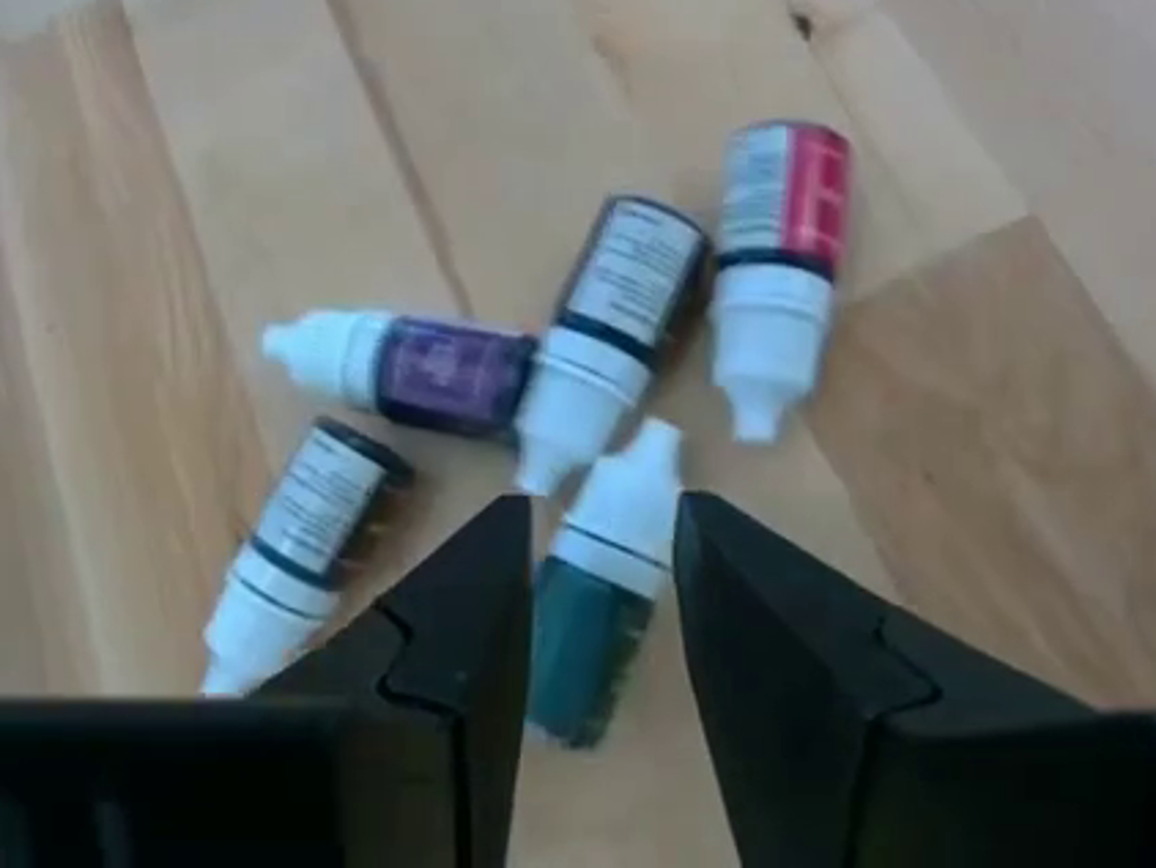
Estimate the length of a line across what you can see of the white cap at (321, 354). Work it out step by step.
Real size ≈ 1.4 cm
Edge pixels: (313, 391), (332, 311)
Size in pixels = √((332 − 313)² + (391 − 311)²) = 82 px
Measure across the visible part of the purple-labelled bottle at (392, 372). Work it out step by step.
Real size ≈ 1.6 cm
Edge pixels: (384, 414), (404, 315)
Size in pixels = √((404 − 384)² + (414 − 315)²) = 101 px
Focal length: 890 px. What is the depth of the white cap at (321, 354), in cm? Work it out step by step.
Depth = focal length × real size / size in pixels = 890 × 1.4 / 82 = 15.2 cm
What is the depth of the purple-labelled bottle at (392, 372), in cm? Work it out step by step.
Depth = focal length × real size / size in pixels = 890 × 1.6 / 101 = 14.1 cm
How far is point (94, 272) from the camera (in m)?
0.184
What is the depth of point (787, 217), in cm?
13.0
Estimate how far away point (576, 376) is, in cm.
13.3
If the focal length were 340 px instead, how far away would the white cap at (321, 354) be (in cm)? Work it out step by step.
Depth = focal length × real size / size in pixels = 340 × 1.4 / 82 = 5.8 cm
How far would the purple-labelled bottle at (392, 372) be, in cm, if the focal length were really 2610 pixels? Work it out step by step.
Depth = focal length × real size / size in pixels = 2610 × 1.6 / 101 = 41.3 cm
